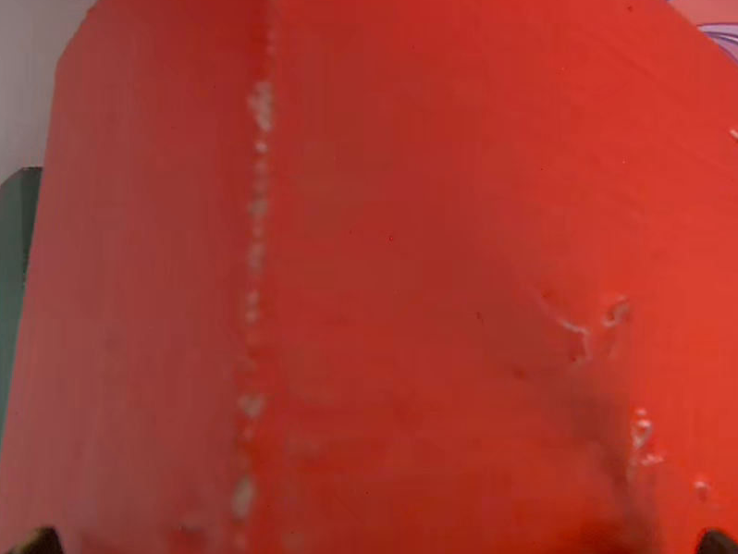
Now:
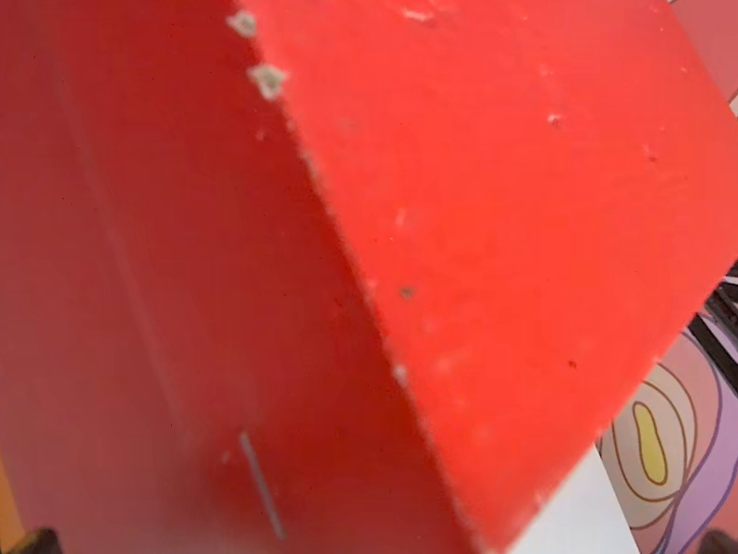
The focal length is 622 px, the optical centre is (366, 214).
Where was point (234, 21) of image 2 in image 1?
moved
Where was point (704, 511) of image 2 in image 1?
out of view
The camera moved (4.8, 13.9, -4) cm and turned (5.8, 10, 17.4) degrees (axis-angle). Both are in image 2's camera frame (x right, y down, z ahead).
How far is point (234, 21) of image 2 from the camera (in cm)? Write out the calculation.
In image 1: it moved, so can't triangulate
Depth ≈ 7.8 cm
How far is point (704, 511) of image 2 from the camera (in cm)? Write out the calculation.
In image 1: out of view, so can't triangulate
Depth ≈ 74.1 cm
